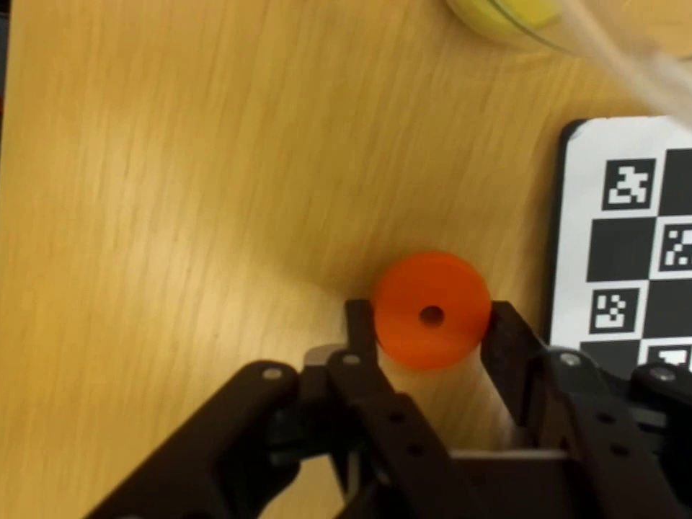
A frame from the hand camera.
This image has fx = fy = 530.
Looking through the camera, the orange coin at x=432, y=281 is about 15 cm away.
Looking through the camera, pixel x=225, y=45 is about 15 cm away.
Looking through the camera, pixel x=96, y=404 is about 18 cm away.
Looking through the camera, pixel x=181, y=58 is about 15 cm away.
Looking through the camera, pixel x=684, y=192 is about 16 cm away.
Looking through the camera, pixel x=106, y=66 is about 15 cm away.
